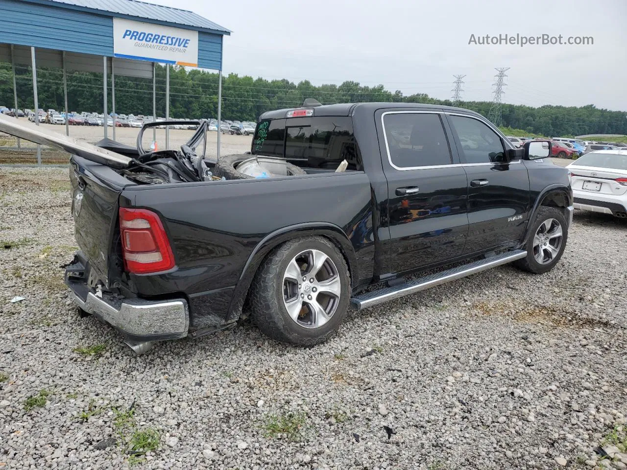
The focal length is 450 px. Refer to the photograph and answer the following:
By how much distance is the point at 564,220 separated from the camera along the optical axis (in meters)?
5.26

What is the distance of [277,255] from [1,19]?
1239cm

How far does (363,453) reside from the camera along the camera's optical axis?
2346 mm

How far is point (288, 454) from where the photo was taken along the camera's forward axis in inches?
91.0

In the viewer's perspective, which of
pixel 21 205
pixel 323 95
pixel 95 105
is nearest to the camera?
pixel 21 205

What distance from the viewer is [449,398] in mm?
2826

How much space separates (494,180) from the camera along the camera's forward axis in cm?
439

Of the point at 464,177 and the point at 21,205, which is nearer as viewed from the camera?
the point at 464,177

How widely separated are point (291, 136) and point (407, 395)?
258cm

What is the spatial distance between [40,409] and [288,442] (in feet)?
4.64

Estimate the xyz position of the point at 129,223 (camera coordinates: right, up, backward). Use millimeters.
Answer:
(-1039, 65, -2541)

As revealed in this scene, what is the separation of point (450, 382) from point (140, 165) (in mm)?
2647

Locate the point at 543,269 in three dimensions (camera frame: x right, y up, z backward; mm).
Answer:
(2671, -400, -5215)

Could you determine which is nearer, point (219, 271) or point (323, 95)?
point (219, 271)

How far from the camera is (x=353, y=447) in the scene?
238 cm

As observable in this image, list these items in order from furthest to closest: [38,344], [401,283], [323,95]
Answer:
[323,95]
[401,283]
[38,344]

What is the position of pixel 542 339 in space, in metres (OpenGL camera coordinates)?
(1.87, -0.85, -3.67)

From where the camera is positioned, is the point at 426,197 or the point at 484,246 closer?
the point at 426,197

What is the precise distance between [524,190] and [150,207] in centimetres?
383

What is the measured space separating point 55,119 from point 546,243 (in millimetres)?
52442

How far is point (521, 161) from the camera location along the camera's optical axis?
4.82m

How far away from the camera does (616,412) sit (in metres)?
2.75

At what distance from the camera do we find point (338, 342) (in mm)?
3467
